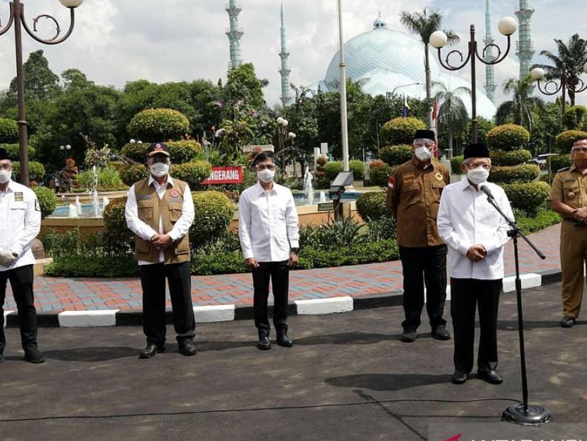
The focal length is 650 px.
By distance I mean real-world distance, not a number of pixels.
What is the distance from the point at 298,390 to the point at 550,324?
288 cm

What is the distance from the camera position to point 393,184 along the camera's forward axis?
235 inches

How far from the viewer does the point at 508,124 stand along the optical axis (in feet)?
48.2

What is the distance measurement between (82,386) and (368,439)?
2.24 m

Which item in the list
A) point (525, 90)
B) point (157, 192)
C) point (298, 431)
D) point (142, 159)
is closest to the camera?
point (298, 431)

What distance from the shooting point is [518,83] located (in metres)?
48.8

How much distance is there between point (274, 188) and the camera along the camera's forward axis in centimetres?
585

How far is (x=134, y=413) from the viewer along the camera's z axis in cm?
410

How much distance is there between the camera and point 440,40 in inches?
584

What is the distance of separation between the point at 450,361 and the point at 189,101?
2015 inches

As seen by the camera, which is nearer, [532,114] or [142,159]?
[142,159]

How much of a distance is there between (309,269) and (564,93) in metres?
15.1

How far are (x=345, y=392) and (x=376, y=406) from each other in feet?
1.16

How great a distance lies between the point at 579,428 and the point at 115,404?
9.29 ft

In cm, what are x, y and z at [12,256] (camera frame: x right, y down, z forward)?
(-229, 29, 532)

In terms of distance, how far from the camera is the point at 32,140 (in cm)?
5657

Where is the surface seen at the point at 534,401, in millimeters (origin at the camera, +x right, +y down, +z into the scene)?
(1500, 1123, 4010)

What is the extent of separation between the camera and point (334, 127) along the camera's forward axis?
52.4m

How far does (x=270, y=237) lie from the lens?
18.6ft

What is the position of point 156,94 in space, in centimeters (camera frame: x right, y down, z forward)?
(-1174, -1078, 5523)

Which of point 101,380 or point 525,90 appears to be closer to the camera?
point 101,380

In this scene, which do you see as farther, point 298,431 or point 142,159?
point 142,159

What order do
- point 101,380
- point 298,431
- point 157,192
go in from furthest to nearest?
1. point 157,192
2. point 101,380
3. point 298,431
